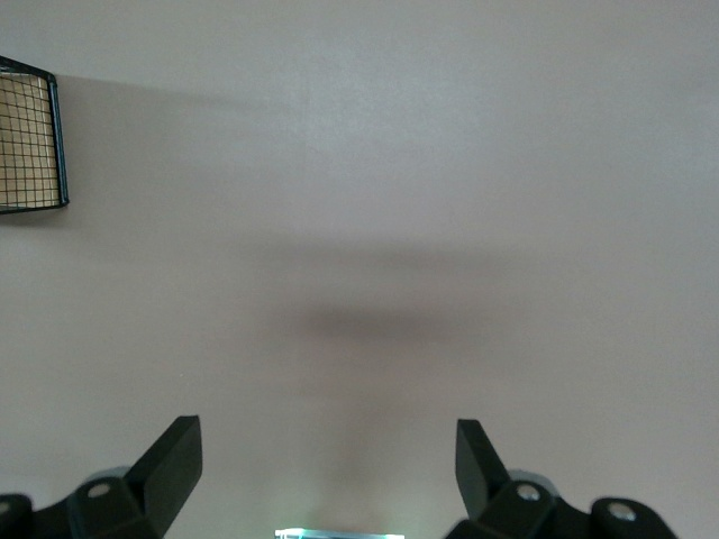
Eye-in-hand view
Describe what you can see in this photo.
The view is mostly a plain, pale grey surface with soft shadows across it. Part of a dark-framed object with a wire grid shows at the left edge, and two gripper fingers reach in from the bottom corners. A bright, pale blue-green strip shows at the bottom edge between them.

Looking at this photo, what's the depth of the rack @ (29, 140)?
0.508 meters from the camera.

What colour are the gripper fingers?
The gripper fingers are black.

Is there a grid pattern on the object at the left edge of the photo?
Yes, it has a grid.

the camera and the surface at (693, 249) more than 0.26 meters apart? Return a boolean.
True

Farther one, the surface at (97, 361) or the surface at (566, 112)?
My answer is the surface at (97, 361).

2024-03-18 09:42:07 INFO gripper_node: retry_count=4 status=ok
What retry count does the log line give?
The log line gives a retry count of 4.

